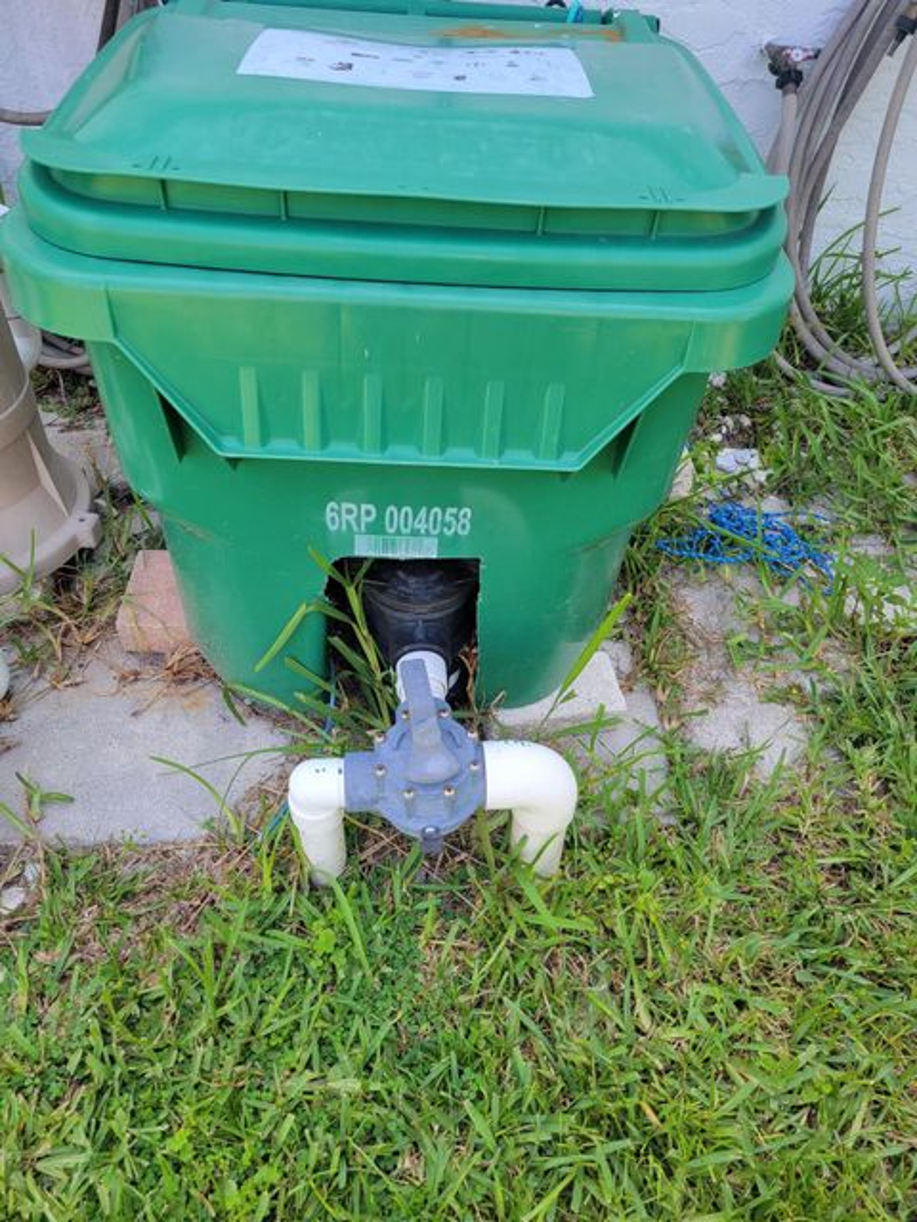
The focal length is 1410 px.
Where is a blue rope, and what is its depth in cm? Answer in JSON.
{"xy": [749, 541], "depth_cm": 193.4}
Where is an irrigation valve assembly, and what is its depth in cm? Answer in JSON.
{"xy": [434, 783], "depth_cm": 136.3}
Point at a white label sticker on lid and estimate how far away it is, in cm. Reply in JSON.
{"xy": [415, 63], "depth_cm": 138.6}
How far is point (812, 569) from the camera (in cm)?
198.0
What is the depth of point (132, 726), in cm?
170.2
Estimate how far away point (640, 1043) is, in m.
1.456
